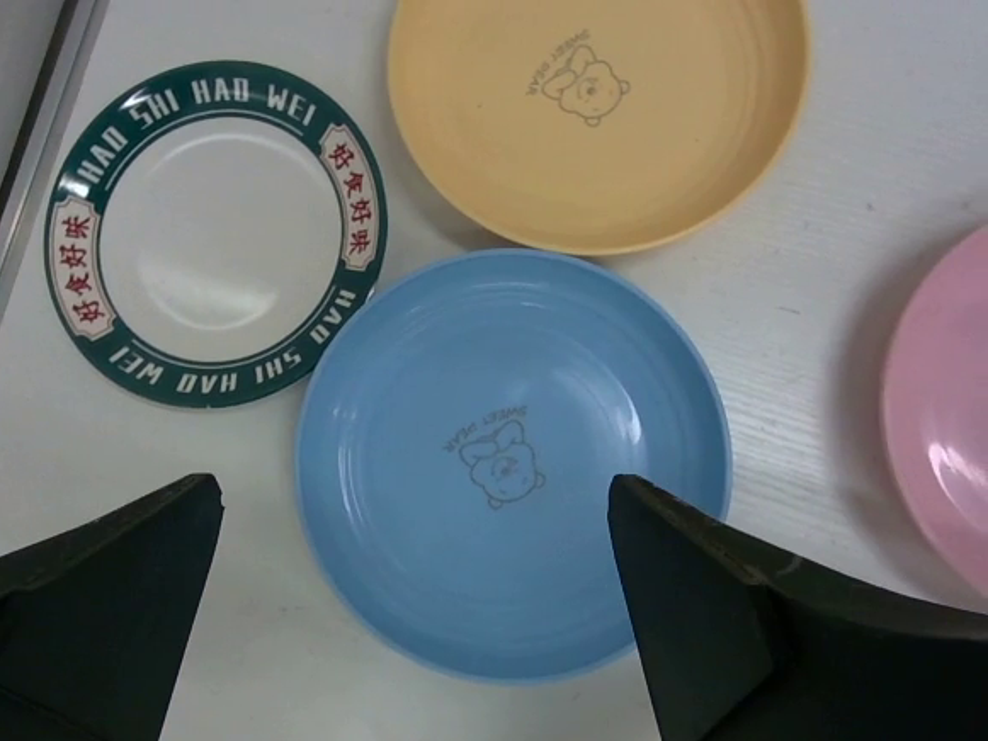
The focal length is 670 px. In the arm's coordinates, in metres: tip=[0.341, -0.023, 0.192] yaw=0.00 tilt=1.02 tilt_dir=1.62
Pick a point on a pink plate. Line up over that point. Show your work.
Pink plate: pixel (937, 366)
Where the gripper would land: (464, 496)
Offset right in the picture ~ 0.222 m
Offset up in the picture ~ 0.058 m
Picture right, in the arm's axes = (cos(yaw), sin(yaw)) = (cos(0.00), sin(0.00)) = (1.000, 0.000)
Picture up, in the arm's axes = (-sin(yaw), cos(yaw)) = (0.000, 1.000)
Move = offset right * picture right + offset up * picture up = 0.222 * (1.000, 0.000) + 0.058 * (0.000, 1.000) = (0.222, 0.058) m
Goal = tip + move = (0.341, -0.023) + (0.222, 0.058) = (0.563, 0.035) m
Distance to move = sqrt(0.222**2 + 0.058**2) = 0.229 m
Lined up to begin with (within 0.02 m)? 0.229 >= 0.02, so no
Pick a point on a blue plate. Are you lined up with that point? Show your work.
Blue plate: pixel (480, 407)
Where the gripper would land: (464, 496)
Offset right in the picture ~ 0.008 m
Offset up in the picture ~ 0.043 m
Picture right, in the arm's axes = (cos(yaw), sin(yaw)) = (cos(0.00), sin(0.00)) = (1.000, 0.000)
Picture up, in the arm's axes = (-sin(yaw), cos(yaw)) = (0.000, 1.000)
Move = offset right * picture right + offset up * picture up = 0.008 * (1.000, 0.000) + 0.043 * (0.000, 1.000) = (0.008, 0.043) m
Goal = tip + move = (0.341, -0.023) + (0.008, 0.043) = (0.349, 0.020) m
Distance to move = sqrt(0.008**2 + 0.043**2) = 0.044 m
Lined up (within 0.02 m)? 0.044 >= 0.02, so no
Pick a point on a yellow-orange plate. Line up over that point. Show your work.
Yellow-orange plate: pixel (585, 126)
Where the gripper would land: (464, 496)
Offset right in the picture ~ 0.063 m
Offset up in the picture ~ 0.184 m
Picture right, in the arm's axes = (cos(yaw), sin(yaw)) = (cos(0.00), sin(0.00)) = (1.000, 0.000)
Picture up, in the arm's axes = (-sin(yaw), cos(yaw)) = (0.000, 1.000)
Move = offset right * picture right + offset up * picture up = 0.063 * (1.000, 0.000) + 0.184 * (0.000, 1.000) = (0.063, 0.184) m
Goal = tip + move = (0.341, -0.023) + (0.063, 0.184) = (0.404, 0.161) m
Distance to move = sqrt(0.063**2 + 0.184**2) = 0.194 m
Lined up to begin with (within 0.02 m)? 0.194 >= 0.02, so no
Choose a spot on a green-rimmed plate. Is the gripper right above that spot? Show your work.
Green-rimmed plate: pixel (218, 208)
Where the gripper would land: (464, 496)
Offset right in the picture ~ -0.126 m
Offset up in the picture ~ 0.150 m
Picture right, in the arm's axes = (cos(yaw), sin(yaw)) = (cos(0.00), sin(0.00)) = (1.000, 0.000)
Picture up, in the arm's axes = (-sin(yaw), cos(yaw)) = (0.000, 1.000)
Move = offset right * picture right + offset up * picture up = -0.126 * (1.000, 0.000) + 0.150 * (0.000, 1.000) = (-0.126, 0.150) m
Goal = tip + move = (0.341, -0.023) + (-0.126, 0.150) = (0.215, 0.127) m
Distance to move = sqrt((-0.126)**2 + 0.150**2) = 0.196 m
Lined up (within 0.02 m)? 0.196 >= 0.02, so no
